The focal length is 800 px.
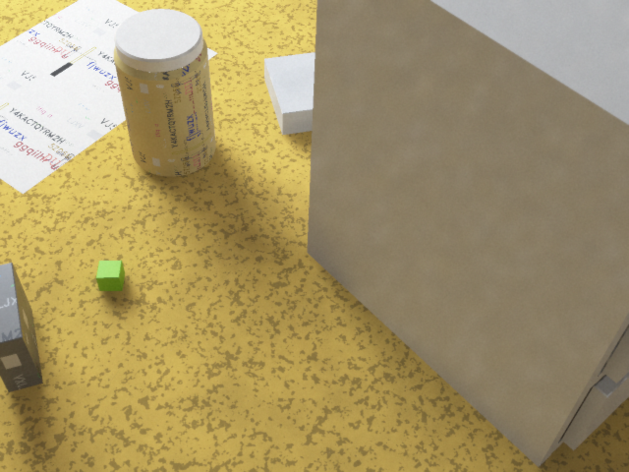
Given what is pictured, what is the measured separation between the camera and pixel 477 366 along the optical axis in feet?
2.077

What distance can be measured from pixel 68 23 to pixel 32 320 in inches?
17.71

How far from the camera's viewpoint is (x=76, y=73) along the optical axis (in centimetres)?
93.3

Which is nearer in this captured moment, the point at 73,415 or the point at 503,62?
the point at 503,62

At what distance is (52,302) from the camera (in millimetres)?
724

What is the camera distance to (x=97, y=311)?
2.360ft

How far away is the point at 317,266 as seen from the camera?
760mm

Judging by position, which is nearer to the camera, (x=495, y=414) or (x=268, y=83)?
(x=495, y=414)

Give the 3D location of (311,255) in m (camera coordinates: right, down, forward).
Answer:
(-0.003, 0.018, 0.767)

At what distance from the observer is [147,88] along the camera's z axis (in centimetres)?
73.5

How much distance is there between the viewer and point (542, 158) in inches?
18.27

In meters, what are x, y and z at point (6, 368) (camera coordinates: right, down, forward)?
(-0.246, 0.106, 0.638)

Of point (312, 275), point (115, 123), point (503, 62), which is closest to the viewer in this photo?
point (503, 62)

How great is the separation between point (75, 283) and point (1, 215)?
120 millimetres

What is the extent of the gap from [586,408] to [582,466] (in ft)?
0.253

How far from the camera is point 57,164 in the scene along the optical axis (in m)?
0.836

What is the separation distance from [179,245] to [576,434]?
1.294 feet
